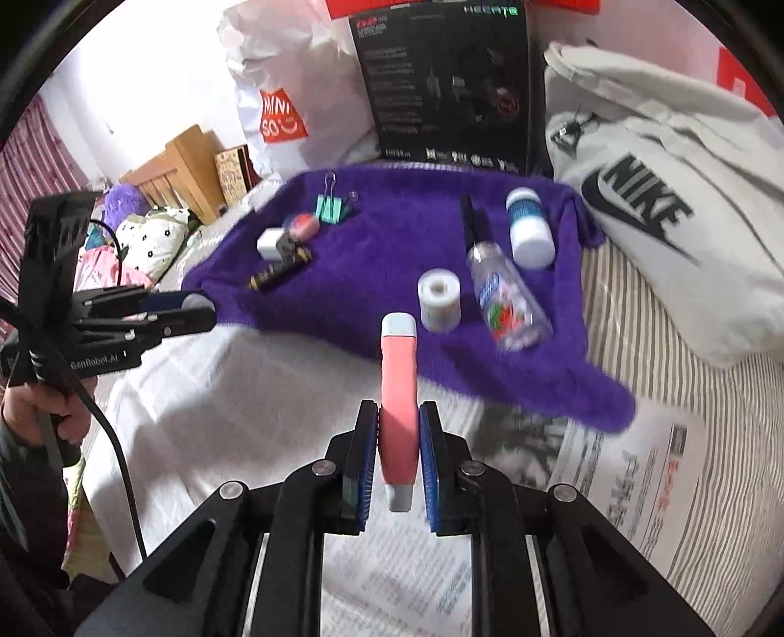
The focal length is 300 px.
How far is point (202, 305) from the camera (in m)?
0.177
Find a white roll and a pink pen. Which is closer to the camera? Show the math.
White roll: pixel (439, 286), depth ≈ 20.1 cm
Pink pen: pixel (398, 419), depth ≈ 11.5 cm
Comparison: 11.5 < 20.1
Closer: pink pen
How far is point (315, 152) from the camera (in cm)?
35.7
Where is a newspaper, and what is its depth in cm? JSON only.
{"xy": [616, 480], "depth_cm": 13.2}
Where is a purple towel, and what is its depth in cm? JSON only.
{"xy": [404, 231], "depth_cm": 28.3}
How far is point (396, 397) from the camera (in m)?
0.120
